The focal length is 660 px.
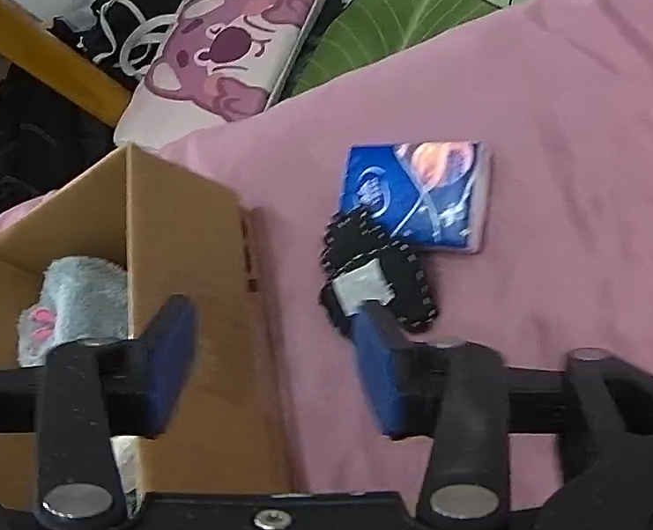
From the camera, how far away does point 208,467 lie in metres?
0.252

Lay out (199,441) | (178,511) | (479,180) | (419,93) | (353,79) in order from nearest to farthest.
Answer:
(178,511) < (199,441) < (479,180) < (419,93) < (353,79)

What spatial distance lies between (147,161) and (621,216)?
8.56 inches

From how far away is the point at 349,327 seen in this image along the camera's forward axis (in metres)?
0.307

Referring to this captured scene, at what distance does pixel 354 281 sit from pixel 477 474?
0.233 metres

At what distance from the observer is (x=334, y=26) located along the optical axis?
3.261 ft

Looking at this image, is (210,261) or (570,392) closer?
(570,392)

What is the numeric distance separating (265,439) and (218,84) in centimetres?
77.4

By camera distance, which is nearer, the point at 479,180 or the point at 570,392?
the point at 570,392

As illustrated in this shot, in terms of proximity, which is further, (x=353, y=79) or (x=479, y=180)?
(x=353, y=79)

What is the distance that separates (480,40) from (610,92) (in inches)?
3.17

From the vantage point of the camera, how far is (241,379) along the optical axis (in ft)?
0.952

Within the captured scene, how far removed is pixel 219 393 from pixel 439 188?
0.132 meters

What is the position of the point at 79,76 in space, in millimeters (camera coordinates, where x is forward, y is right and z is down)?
(989, -404, -302)

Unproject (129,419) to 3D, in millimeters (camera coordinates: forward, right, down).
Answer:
(92, -28, 24)

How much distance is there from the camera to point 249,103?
0.941 m

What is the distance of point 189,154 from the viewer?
16.21 inches

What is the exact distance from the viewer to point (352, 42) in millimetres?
967

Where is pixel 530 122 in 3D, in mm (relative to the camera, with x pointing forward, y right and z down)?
(298, 98, -65)

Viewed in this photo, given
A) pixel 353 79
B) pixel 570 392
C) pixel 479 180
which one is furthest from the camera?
pixel 353 79

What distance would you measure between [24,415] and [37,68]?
1.002 metres

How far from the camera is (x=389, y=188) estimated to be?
30.5 cm

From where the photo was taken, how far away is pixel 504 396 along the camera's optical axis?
84 millimetres
